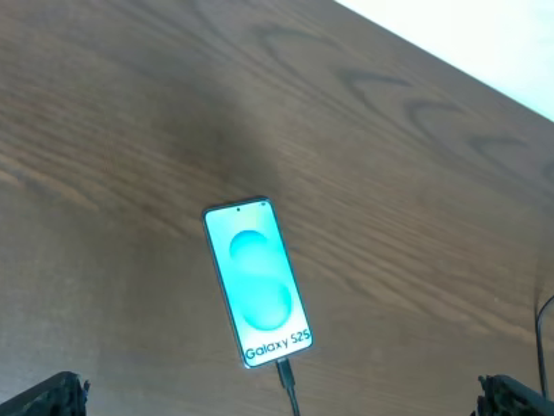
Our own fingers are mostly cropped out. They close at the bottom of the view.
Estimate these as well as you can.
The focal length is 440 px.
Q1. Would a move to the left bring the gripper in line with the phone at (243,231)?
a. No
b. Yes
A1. b. Yes

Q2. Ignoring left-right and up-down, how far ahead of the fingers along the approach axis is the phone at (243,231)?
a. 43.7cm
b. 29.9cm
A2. b. 29.9cm

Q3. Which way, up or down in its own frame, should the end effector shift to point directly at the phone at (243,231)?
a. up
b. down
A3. b. down

